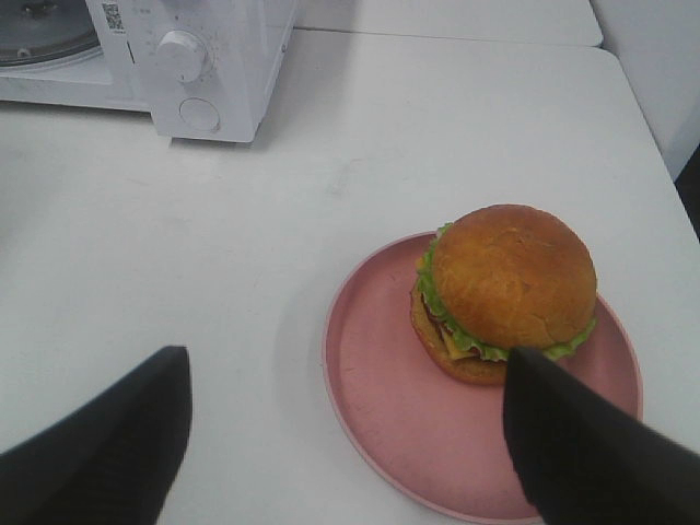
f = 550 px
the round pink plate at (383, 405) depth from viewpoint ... 36.4 cm
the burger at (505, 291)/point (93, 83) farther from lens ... point (93, 83)
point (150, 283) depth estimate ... 42.9 cm
